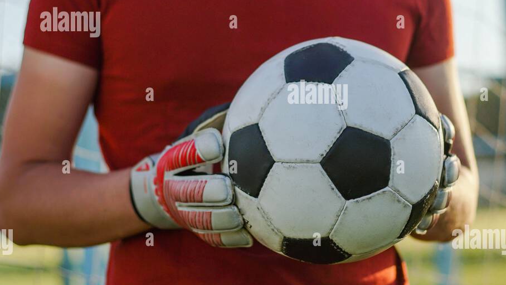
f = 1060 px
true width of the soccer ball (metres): 0.220
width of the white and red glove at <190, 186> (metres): 0.118
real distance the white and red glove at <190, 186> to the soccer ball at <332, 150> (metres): 0.149
